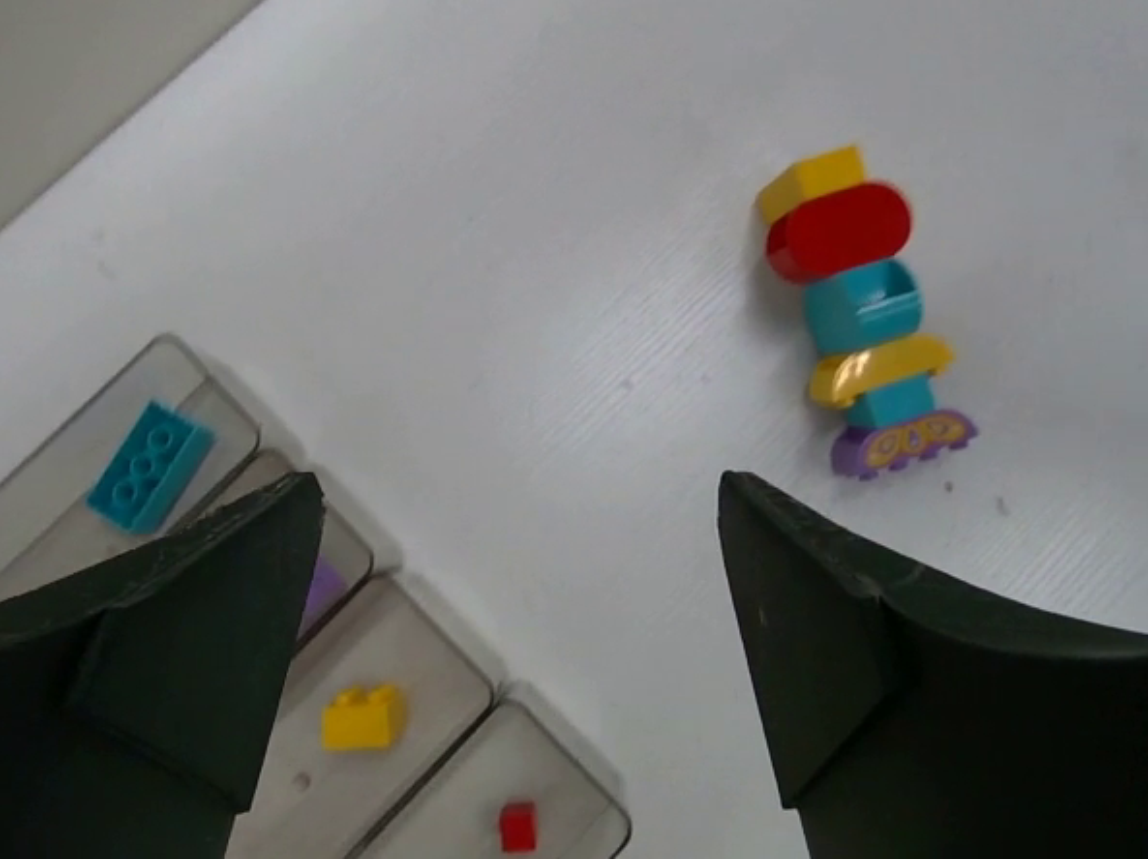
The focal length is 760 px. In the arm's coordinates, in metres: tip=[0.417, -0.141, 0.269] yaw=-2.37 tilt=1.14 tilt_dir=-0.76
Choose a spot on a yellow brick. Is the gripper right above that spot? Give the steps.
Yellow brick: pixel (837, 171)
Spot straight below the gripper: (568, 558)
Offset right in the picture ≈ 0.133 m
Offset up in the picture ≈ 0.177 m
Picture right, in the arm's axes = (cos(yaw), sin(yaw)) = (cos(-2.37), sin(-2.37)) = (-0.717, -0.697)
Picture up, in the arm's axes = (-sin(yaw), cos(yaw)) = (0.697, -0.717)
Move = offset right · picture right + offset up · picture up = 0.133 · (-0.717, -0.697) + 0.177 · (0.697, -0.717) = (0.028, -0.220) m
Goal = tip + move = (0.417, -0.141) + (0.028, -0.220) = (0.445, -0.361) m
Length of the move = √(0.028² + (-0.220)²) = 0.222 m
Lined up (within 0.02 m)? 0.222 ≥ 0.02, so no
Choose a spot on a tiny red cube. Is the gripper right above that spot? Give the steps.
Tiny red cube: pixel (519, 825)
Spot straight below the gripper: (568, 558)
Offset right in the picture ≈ -0.023 m
Offset up in the picture ≈ -0.123 m
Picture right, in the arm's axes = (cos(yaw), sin(yaw)) = (cos(-2.37), sin(-2.37)) = (-0.717, -0.697)
Picture up, in the arm's axes = (-sin(yaw), cos(yaw)) = (0.697, -0.717)
Move = offset right · picture right + offset up · picture up = -0.023 · (-0.717, -0.697) + (-0.123) · (0.697, -0.717) = (-0.069, 0.104) m
Goal = tip + move = (0.417, -0.141) + (-0.069, 0.104) = (0.348, -0.037) m
Length of the move = √((-0.069)² + 0.104²) = 0.125 m
Lined up (within 0.02 m)? 0.125 ≥ 0.02, so no
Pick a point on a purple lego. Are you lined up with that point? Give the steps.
Purple lego: pixel (862, 451)
Spot straight below the gripper: (568, 558)
Offset right in the picture ≈ 0.143 m
Offset up in the picture ≈ 0.048 m
Picture right, in the arm's axes = (cos(yaw), sin(yaw)) = (cos(-2.37), sin(-2.37)) = (-0.717, -0.697)
Picture up, in the arm's axes = (-sin(yaw), cos(yaw)) = (0.697, -0.717)
Move = offset right · picture right + offset up · picture up = 0.143 · (-0.717, -0.697) + 0.048 · (0.697, -0.717) = (-0.069, -0.134) m
Goal = tip + move = (0.417, -0.141) + (-0.069, -0.134) = (0.348, -0.275) m
Length of the move = √((-0.069)² + (-0.134)²) = 0.151 m
Lined up (within 0.02 m)? 0.151 ≥ 0.02, so no
